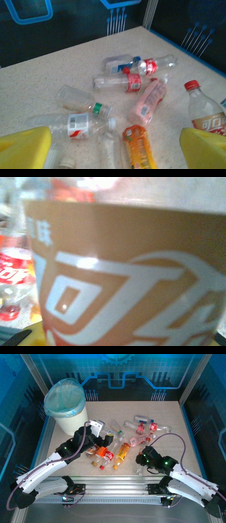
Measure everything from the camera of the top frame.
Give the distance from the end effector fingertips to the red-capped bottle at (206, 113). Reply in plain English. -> Measured from the fingertips, the red-capped bottle at (206, 113) is 28 cm away.
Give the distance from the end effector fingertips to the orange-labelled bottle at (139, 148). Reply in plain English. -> Measured from the fingertips, the orange-labelled bottle at (139, 148) is 26 cm away.
